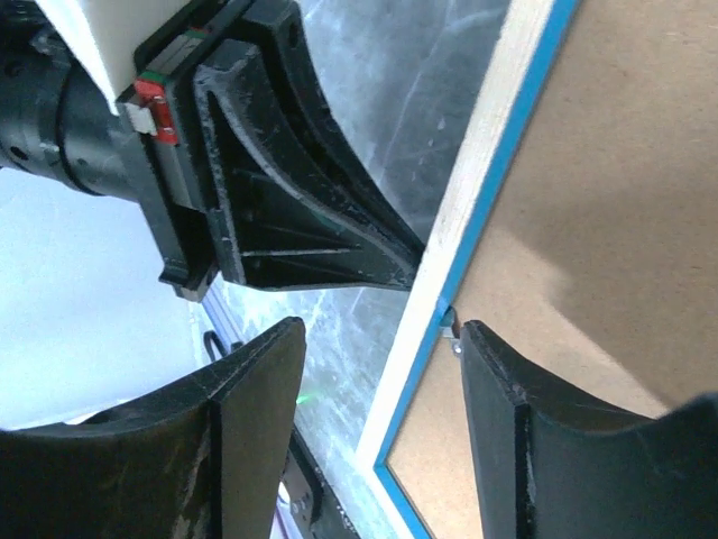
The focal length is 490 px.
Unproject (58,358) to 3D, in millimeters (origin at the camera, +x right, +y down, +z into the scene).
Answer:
(-397, 118, 679)

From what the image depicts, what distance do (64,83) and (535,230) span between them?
163 mm

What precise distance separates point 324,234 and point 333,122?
43 mm

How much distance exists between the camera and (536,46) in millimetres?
134

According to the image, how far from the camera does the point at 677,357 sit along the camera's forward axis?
0.423ft

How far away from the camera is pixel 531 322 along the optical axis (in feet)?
0.562

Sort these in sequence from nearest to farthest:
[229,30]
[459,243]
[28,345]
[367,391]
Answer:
1. [229,30]
2. [459,243]
3. [367,391]
4. [28,345]

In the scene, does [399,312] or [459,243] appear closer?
[459,243]

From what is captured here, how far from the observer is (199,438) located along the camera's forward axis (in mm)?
74

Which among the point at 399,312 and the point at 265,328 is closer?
the point at 399,312

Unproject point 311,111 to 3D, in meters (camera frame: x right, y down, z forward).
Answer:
(-0.017, -0.057, 0.176)

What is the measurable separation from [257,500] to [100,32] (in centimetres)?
11.6

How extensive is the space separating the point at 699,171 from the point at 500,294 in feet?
0.269

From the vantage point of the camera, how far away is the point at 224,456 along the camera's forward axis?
8.4 cm

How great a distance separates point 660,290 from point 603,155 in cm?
4.2

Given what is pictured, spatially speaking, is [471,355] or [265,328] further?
[265,328]

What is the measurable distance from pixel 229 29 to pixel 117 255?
558mm

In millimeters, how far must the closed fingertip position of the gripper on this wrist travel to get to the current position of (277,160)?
63

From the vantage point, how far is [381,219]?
0.642 ft

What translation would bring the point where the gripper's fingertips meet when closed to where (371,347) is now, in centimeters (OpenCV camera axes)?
(0.1, 2.8, 13.9)

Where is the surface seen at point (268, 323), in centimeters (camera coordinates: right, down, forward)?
(-8.2, 5.0, 45.6)

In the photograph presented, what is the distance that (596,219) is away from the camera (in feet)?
0.462

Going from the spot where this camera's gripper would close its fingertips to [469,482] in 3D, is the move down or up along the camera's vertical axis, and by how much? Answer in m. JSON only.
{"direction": "down", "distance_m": 0.080}

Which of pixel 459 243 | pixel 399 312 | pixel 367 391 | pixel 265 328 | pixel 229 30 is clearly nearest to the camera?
pixel 229 30

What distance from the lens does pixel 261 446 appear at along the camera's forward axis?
10.5cm

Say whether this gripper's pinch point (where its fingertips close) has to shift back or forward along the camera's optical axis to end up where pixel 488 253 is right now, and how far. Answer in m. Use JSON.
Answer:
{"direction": "forward", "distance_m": 0.033}

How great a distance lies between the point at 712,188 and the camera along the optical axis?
0.371 ft
